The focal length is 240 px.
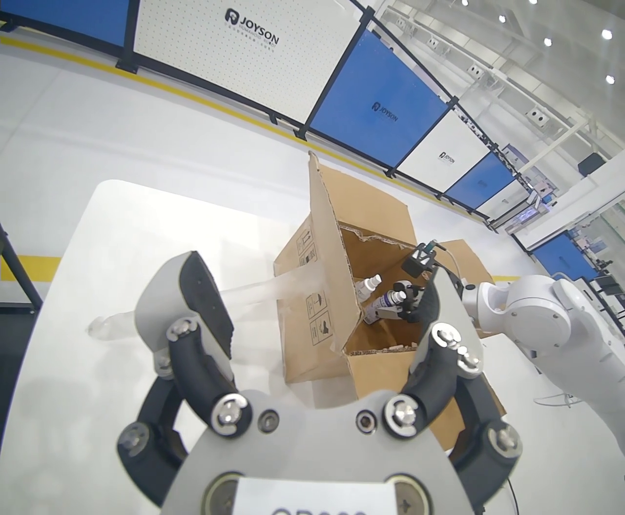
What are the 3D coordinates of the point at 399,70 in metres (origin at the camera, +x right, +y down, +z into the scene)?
(0.753, -1.711, 2.045)

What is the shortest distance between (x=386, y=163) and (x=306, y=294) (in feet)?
9.696

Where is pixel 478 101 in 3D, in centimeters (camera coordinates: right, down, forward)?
(333.5, -324.3, 455.4)

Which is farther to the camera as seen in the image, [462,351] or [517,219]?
[517,219]

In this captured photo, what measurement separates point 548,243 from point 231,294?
19.648 feet

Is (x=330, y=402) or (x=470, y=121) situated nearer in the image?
(x=330, y=402)

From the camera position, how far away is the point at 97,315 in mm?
298

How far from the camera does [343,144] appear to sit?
256.6cm

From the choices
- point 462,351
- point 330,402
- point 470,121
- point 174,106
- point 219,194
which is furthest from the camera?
point 470,121

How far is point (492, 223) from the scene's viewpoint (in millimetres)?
4381

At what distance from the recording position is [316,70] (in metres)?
1.918

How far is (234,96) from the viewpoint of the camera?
196.2 cm

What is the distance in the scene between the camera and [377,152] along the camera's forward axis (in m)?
2.756

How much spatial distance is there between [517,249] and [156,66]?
6.032m

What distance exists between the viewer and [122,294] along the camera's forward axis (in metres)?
0.328

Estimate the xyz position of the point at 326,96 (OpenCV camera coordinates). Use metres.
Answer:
(0.093, -1.504, 2.120)

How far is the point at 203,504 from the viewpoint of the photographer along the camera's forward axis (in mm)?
46

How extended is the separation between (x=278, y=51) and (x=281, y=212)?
1.319 metres

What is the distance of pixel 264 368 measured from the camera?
0.377m

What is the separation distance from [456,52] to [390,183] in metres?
3.890

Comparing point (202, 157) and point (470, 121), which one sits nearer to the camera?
point (202, 157)

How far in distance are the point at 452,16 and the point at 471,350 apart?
7271 millimetres

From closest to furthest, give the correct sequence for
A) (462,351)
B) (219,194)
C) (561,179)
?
1. (462,351)
2. (219,194)
3. (561,179)
